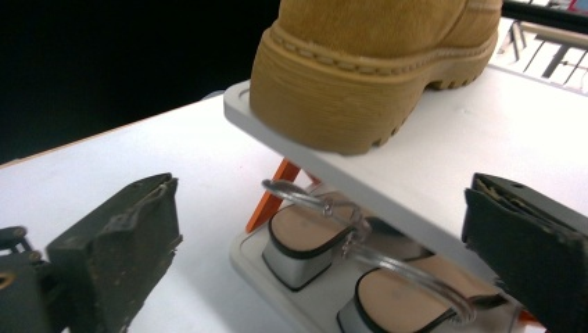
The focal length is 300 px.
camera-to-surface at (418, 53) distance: 14.5 centimeters
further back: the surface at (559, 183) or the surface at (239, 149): the surface at (239, 149)
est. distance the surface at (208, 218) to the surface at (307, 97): 23.2 centimeters
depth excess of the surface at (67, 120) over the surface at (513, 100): 77.7 centimeters
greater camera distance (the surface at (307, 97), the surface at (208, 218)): the surface at (208, 218)
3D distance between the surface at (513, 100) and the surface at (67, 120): 121.9 centimeters
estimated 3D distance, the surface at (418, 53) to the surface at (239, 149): 31.6 centimeters
